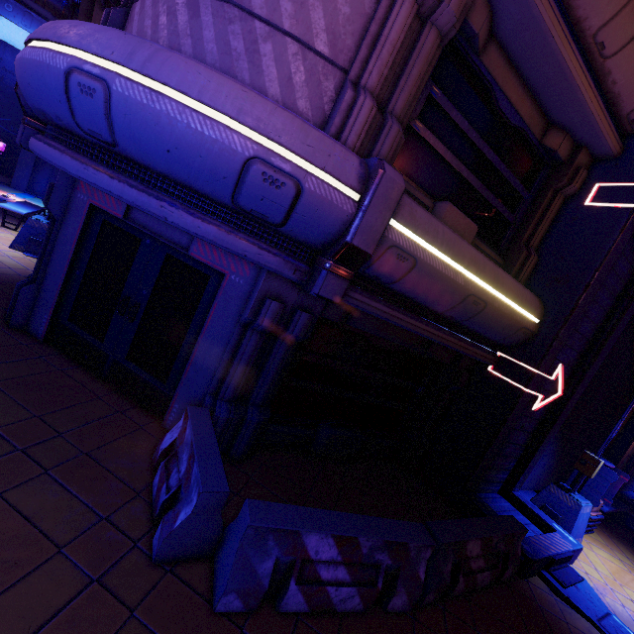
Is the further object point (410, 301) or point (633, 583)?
point (633, 583)

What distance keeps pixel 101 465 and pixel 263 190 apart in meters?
3.81

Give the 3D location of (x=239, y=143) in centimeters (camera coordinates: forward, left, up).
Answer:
(320, 78, 175)

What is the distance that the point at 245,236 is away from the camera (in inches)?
149

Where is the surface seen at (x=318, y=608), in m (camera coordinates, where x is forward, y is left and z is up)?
(3.39, -0.02, -3.12)

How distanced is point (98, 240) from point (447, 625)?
757cm

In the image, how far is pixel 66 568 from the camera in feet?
9.15

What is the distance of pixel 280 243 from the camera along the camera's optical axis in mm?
3967

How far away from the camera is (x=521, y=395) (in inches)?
247

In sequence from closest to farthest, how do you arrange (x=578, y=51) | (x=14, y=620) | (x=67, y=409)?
(x=14, y=620), (x=67, y=409), (x=578, y=51)

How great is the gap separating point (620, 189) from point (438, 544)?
23.0ft

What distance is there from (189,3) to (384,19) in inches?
96.6

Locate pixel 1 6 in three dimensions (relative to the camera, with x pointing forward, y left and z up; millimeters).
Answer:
(16391, 16314, 16058)

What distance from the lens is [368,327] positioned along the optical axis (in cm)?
589

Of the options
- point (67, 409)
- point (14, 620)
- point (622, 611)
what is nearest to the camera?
point (14, 620)

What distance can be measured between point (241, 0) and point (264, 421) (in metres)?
5.69

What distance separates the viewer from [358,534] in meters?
3.48

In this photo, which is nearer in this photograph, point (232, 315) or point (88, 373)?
point (232, 315)

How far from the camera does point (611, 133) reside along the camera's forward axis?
5801 millimetres

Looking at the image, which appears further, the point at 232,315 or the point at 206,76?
the point at 232,315

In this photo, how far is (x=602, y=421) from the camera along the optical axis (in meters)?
10.1

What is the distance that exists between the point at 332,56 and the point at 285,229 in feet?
7.70

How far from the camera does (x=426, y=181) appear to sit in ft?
18.1
